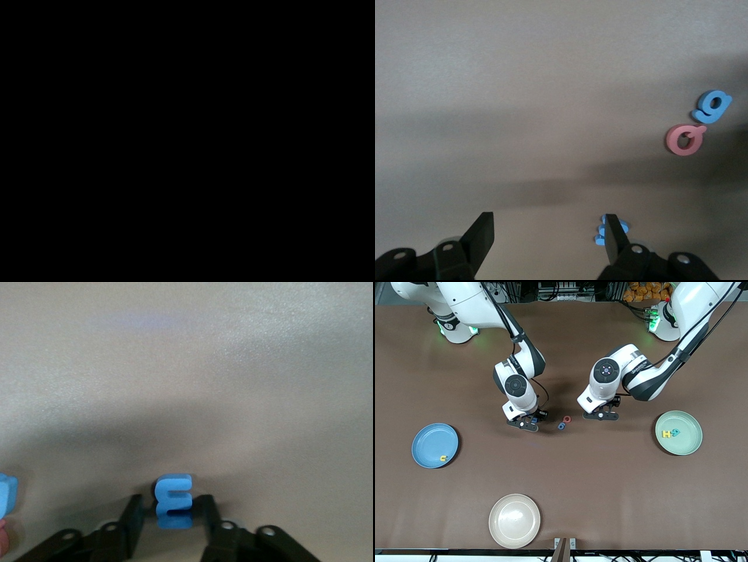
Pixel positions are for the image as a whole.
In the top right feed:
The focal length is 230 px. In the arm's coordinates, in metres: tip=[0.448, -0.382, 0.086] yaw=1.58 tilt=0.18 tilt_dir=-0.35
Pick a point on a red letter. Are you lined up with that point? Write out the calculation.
Red letter: at (686, 140)
Spot straight below the gripper: (559, 176)
Gap right in the image ≈ 0.134 m
Gap up in the image ≈ 0.043 m
Image right, in the arm's axes = (cos(yaw), sin(yaw)) = (cos(1.58), sin(1.58)) = (-0.009, 1.000)
Image up, in the arm's axes = (-sin(yaw), cos(yaw)) = (-1.000, -0.009)
Move = gap right · image right + gap up · image up = 0.134 · (-0.009, 1.000) + 0.043 · (-1.000, -0.009) = (-0.044, 0.134) m
Goal = tip + move = (0.448, -0.382) + (-0.044, 0.134) = (0.404, -0.248) m
Distance to move = √((-0.044)² + 0.134²) = 0.141 m
Lined up (within 0.02 m)? 0.141 ≥ 0.02, so no
